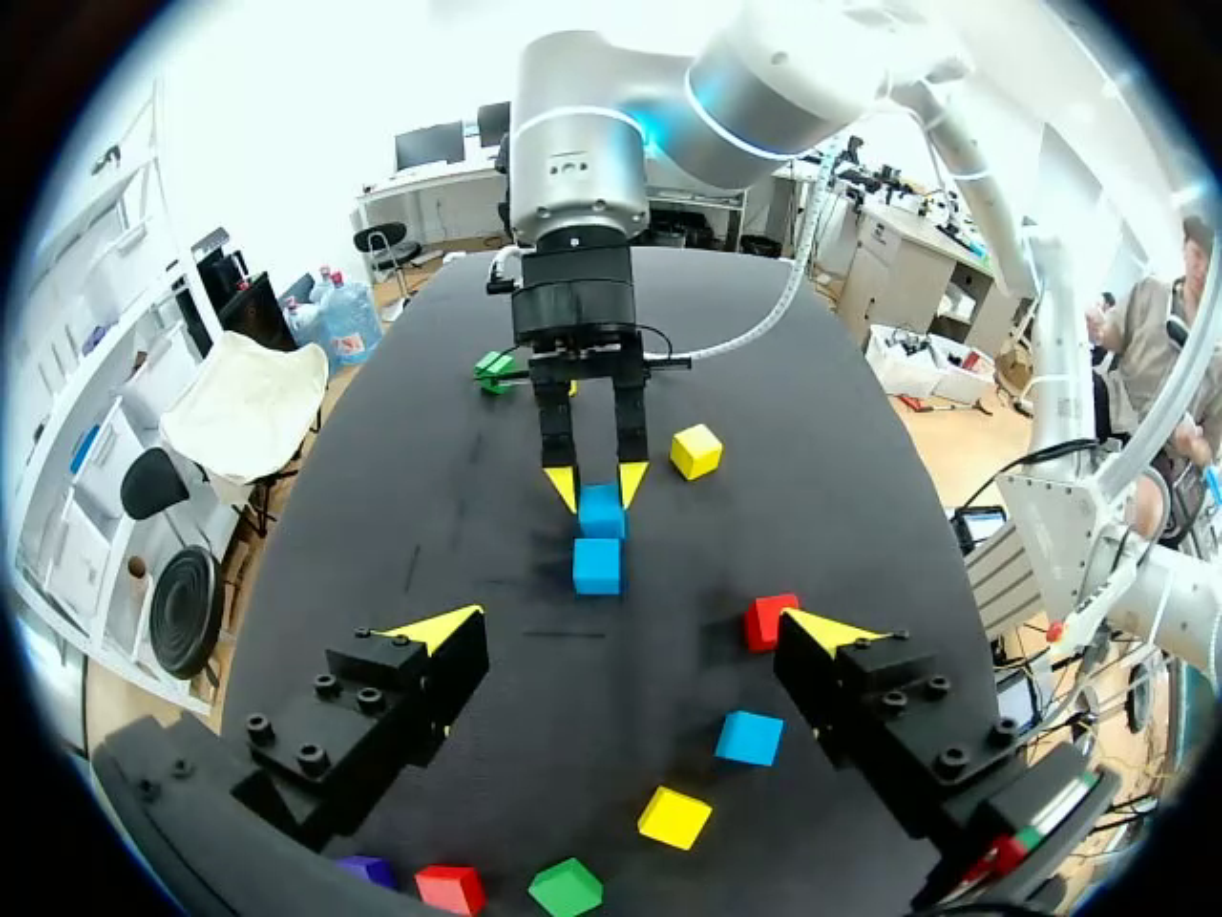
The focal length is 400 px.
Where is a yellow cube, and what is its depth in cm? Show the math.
Position in the image: (694, 447)
Edge pixels: (674, 462), (718, 439)
Size in pixels = √((718 - 674)² + (462 - 439)²) = 50 px
Actual size ≈ 4.1 cm
Depth = focal length · actual size / size in pixels = 400 · 4.1 / 50 = 32.8 cm
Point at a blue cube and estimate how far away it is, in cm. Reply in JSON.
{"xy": [749, 740], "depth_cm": 18.6}
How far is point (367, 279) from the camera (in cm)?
212.7
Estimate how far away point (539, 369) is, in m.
0.258
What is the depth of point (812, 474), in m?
0.349
